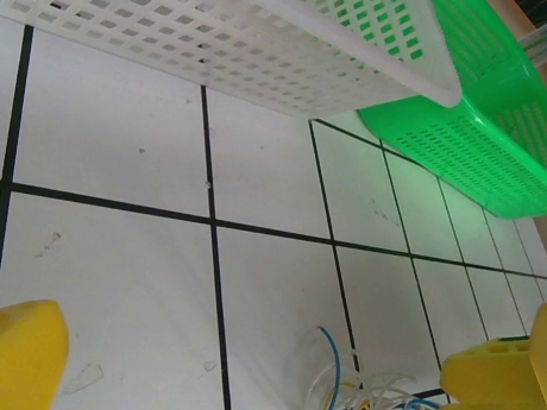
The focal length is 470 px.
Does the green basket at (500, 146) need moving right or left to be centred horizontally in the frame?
left
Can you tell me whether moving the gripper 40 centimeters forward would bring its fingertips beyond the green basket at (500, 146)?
yes
